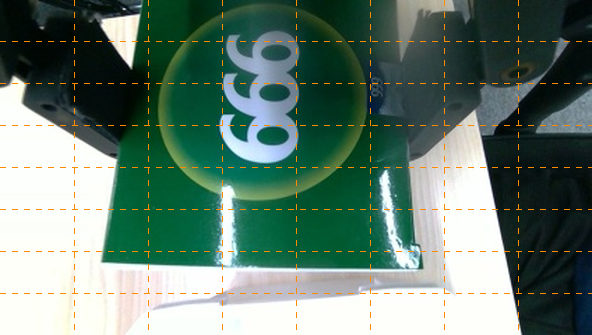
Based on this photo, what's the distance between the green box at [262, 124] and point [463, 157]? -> The distance separating the green box at [262, 124] and point [463, 157] is roughly 10.4 in.
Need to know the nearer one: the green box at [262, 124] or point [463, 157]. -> Comparing the green box at [262, 124] with point [463, 157], the nearer to the camera is the green box at [262, 124].
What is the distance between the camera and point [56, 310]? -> The distance from the camera to point [56, 310] is 11.3 in.
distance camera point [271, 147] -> The camera sees point [271, 147] at a depth of 3.0 in.
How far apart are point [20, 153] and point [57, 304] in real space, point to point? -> From point [20, 153] to point [57, 304] it is 6.6 in.
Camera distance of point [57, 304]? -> Seen from the camera, point [57, 304] lies at a depth of 11.3 in.
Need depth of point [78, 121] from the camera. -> The camera sees point [78, 121] at a depth of 2.7 in.
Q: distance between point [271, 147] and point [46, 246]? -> A string stretched from point [271, 147] to point [46, 246] would measure 13.5 in.
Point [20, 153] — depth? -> Point [20, 153] has a depth from the camera of 12.9 in.
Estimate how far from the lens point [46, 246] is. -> From the lens, point [46, 246] is about 11.9 in away.
